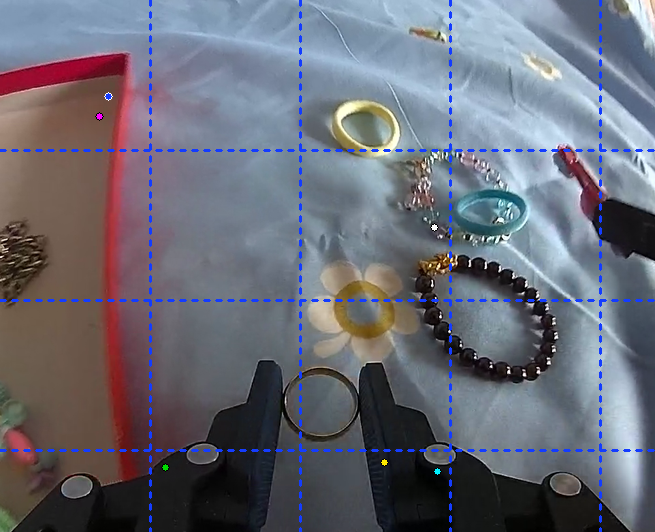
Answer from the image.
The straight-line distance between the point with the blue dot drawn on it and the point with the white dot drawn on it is nineteen centimetres.
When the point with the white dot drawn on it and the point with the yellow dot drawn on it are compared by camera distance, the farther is the point with the white dot drawn on it.
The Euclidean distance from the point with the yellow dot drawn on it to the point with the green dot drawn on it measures four centimetres.
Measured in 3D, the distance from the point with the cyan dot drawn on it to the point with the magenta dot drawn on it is twenty-three centimetres.
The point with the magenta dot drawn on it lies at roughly twenty centimetres from the camera.
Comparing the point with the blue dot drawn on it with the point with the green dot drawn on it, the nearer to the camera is the point with the green dot drawn on it.
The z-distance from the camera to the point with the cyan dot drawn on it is seven centimetres.
